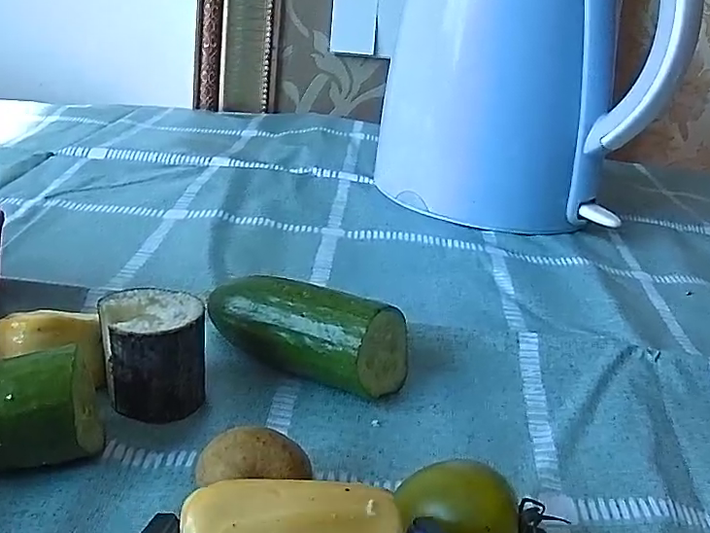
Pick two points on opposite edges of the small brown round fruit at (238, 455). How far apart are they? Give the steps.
True size ≈ 2.8 cm
Edges: (198, 458), (303, 451)
Size in pixels = √((303 - 198)² + (458 - 451)²) = 105 px
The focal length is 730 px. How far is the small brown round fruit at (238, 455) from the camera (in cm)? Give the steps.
Depth = focal length · true size / size in pixels = 730 · 2.8 / 105 = 19.5 cm
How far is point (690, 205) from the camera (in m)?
0.516
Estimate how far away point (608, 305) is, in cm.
33.6
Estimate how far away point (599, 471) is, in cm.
22.7
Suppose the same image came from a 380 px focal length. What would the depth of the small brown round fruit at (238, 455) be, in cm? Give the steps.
Depth = focal length · true size / size in pixels = 380 · 2.8 / 105 = 10.1 cm
